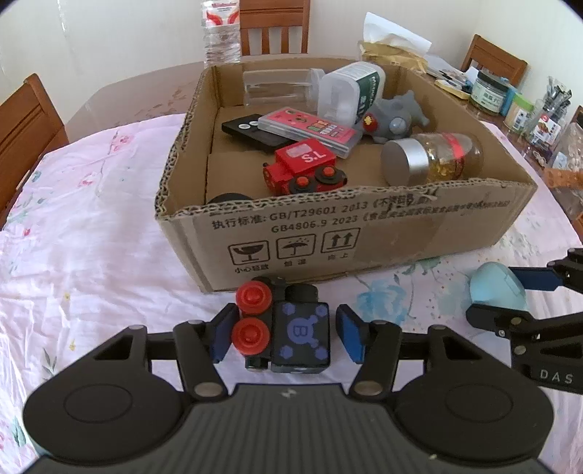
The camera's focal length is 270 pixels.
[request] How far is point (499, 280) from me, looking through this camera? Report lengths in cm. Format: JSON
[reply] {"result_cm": 15.1}
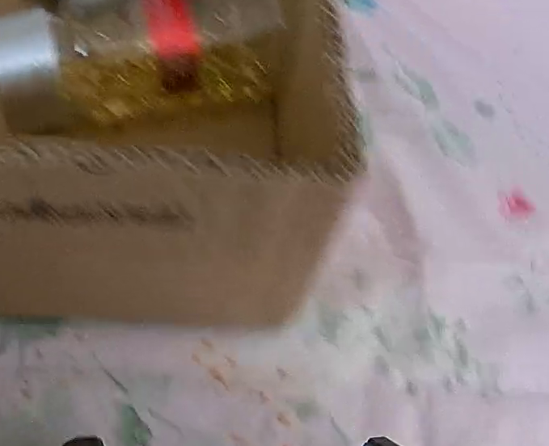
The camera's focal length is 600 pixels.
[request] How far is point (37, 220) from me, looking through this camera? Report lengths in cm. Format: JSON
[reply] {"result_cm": 12.5}
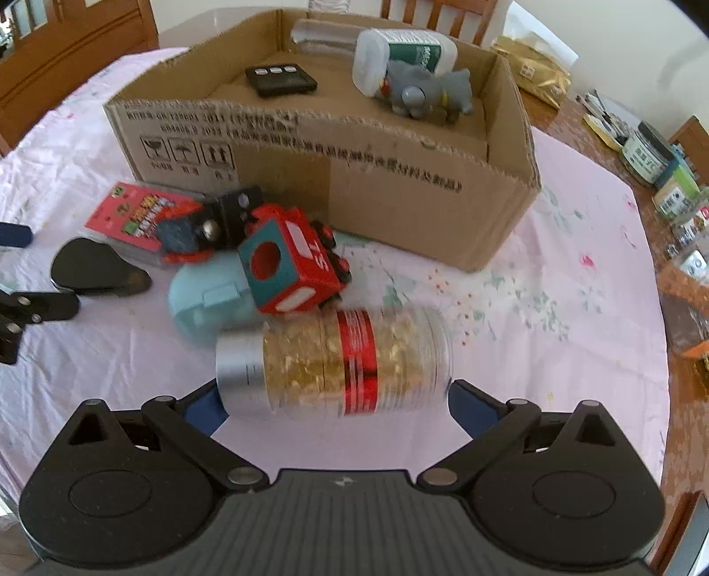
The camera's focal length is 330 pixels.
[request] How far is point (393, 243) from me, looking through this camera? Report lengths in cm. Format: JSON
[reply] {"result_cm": 18.5}
